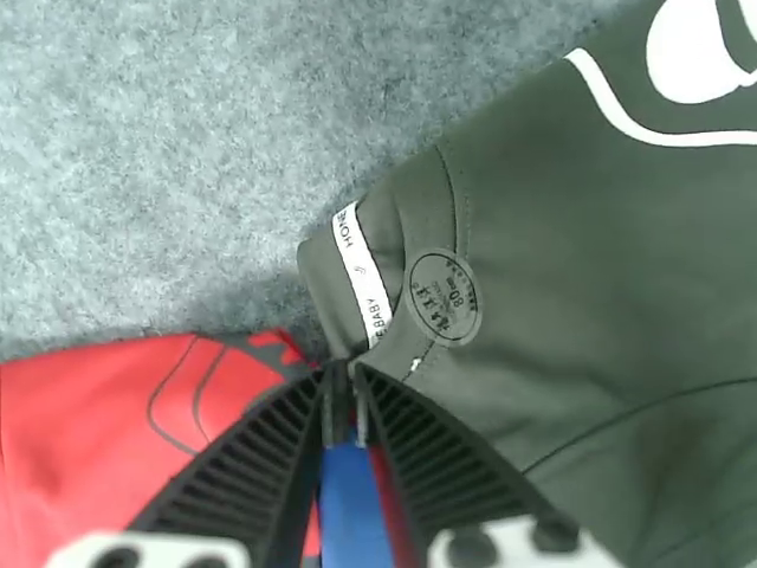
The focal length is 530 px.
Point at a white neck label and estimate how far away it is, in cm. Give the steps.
Pixel: (361, 278)
Edges: (342, 210), (382, 334)
Apparent size = sqrt((382 - 342)^2 + (334 - 210)^2) = 130 px
True size ≈ 4.6 cm
Distance = focal length * true size / apparent size = 530 * 4.6 / 130 = 18.8 cm
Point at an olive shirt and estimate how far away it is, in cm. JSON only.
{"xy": [568, 272], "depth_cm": 18.2}
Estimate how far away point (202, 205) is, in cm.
19.6
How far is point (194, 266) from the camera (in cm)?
20.2
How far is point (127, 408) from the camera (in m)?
0.18
